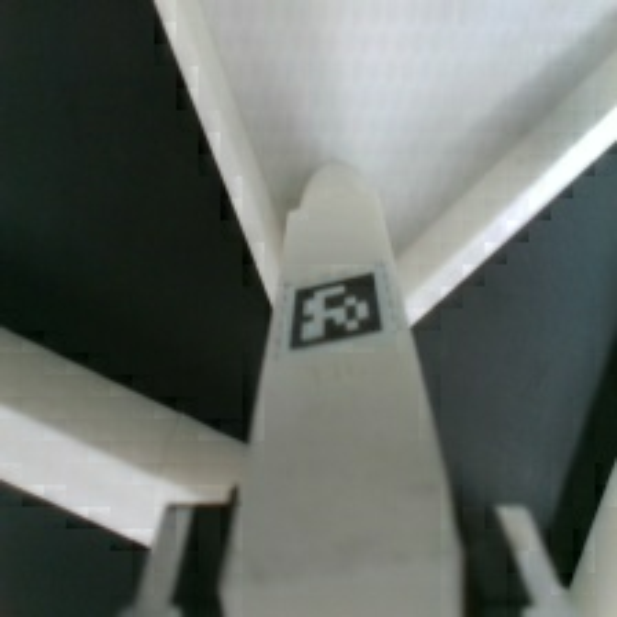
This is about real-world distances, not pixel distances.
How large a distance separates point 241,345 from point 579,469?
16.6 centimetres

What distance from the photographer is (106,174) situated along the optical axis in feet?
0.605

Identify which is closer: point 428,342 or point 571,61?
point 571,61

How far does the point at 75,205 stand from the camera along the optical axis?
7.38 inches

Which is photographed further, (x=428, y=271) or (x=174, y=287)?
(x=174, y=287)

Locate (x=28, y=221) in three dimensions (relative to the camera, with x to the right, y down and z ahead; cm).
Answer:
(-12.3, -2.0, 18.9)

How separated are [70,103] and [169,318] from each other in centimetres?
6.3

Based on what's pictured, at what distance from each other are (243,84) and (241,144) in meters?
0.018

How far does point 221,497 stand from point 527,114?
0.154 m

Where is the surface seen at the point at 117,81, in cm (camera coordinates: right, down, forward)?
(-7.9, -5.0, 17.6)

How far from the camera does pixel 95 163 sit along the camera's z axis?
7.23 inches

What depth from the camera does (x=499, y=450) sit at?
0.688 ft

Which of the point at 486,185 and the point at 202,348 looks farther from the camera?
the point at 202,348

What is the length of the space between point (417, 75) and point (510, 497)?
4.96 inches

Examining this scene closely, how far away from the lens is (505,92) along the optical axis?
0.567ft

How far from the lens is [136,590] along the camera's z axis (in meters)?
0.232

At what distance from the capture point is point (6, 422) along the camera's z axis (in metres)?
0.177

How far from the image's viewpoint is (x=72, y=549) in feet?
0.741

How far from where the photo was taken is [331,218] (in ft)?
0.420

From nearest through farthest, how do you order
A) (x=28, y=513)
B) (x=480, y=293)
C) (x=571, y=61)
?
(x=571, y=61) → (x=480, y=293) → (x=28, y=513)

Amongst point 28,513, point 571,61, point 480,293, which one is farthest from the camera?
point 28,513

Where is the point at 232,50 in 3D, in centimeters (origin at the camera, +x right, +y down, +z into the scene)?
(-3.1, -5.6, 17.0)

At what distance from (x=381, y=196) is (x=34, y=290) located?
0.156 meters
